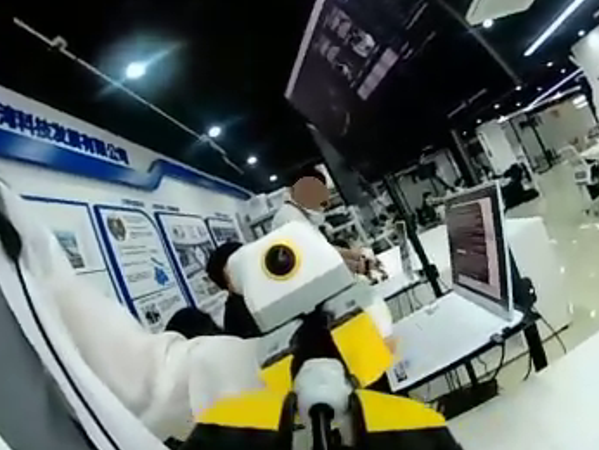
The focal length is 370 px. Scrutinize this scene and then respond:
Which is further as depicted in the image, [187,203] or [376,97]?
[187,203]

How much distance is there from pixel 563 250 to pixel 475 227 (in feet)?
11.134

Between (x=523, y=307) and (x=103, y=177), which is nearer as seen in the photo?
(x=523, y=307)

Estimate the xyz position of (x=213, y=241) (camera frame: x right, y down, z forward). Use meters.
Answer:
(-0.795, 0.150, 3.314)

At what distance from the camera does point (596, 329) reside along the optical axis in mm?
1559

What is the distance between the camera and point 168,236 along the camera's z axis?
2577 millimetres

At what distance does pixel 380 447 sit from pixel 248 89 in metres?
3.546

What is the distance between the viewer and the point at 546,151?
4.488 metres

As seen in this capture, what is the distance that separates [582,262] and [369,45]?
3148 mm

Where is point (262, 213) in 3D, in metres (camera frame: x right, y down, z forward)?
(-0.479, -0.145, 4.670)

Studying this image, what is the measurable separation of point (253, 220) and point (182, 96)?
2.055 m

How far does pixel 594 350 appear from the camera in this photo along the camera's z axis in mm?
495

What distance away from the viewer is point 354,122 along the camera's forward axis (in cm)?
81.3

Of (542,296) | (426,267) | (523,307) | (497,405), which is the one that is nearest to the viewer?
(497,405)

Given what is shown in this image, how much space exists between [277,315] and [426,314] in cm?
66.5

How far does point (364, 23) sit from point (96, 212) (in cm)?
188.4

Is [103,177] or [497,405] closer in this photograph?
[497,405]

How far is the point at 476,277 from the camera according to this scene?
0.695 meters

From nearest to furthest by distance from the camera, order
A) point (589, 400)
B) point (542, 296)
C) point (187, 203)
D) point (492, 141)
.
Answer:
1. point (589, 400)
2. point (542, 296)
3. point (187, 203)
4. point (492, 141)

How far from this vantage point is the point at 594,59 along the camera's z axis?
3.939m

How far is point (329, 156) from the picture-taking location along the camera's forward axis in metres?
1.385

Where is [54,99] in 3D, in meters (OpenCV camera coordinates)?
(-1.604, -0.810, 1.877)

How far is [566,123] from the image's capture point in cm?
432.3
